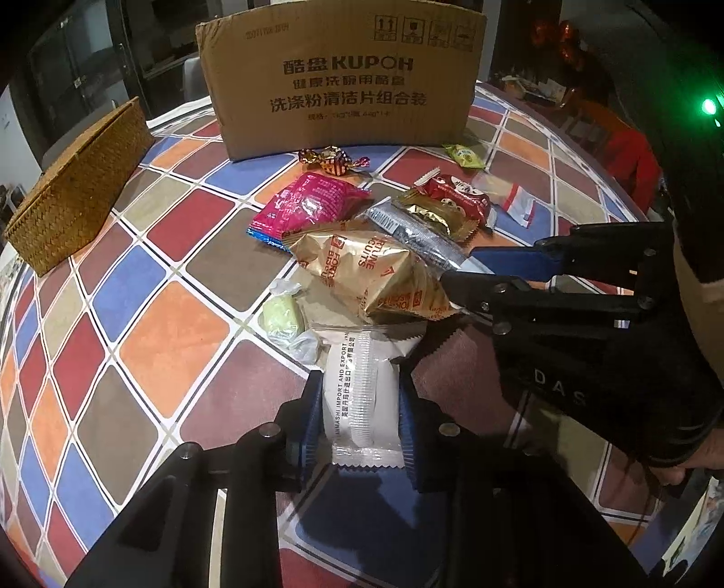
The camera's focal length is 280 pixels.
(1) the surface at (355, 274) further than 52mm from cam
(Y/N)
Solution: Y
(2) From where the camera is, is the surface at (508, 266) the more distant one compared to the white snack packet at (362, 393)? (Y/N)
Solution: Y
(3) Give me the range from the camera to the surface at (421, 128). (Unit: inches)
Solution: around 8.6in
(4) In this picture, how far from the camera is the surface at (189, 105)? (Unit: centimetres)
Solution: around 39.8cm
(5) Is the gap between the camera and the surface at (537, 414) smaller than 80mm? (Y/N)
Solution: N
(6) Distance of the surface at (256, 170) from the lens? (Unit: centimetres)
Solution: around 21.9cm
